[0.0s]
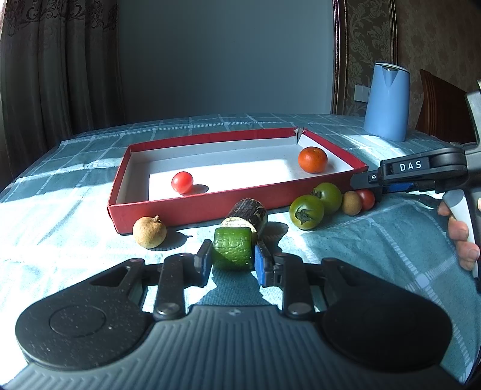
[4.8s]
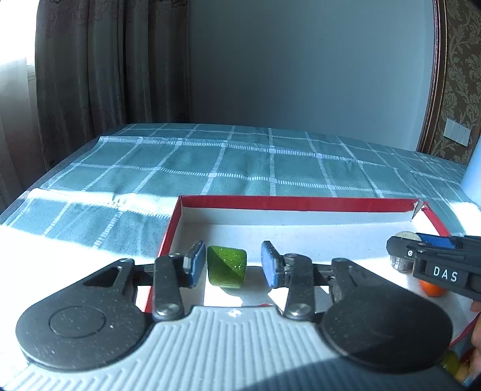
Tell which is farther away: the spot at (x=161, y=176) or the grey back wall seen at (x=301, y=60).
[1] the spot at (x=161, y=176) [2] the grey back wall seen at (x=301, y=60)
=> 2
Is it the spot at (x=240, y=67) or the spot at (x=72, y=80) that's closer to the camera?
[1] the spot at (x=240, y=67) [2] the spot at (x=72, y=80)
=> 2
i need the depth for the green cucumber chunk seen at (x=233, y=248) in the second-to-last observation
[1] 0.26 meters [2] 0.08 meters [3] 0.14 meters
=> 3
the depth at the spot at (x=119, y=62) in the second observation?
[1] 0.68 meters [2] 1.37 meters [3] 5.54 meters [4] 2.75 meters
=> 1
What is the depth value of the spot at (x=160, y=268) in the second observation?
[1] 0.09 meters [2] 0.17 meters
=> 1
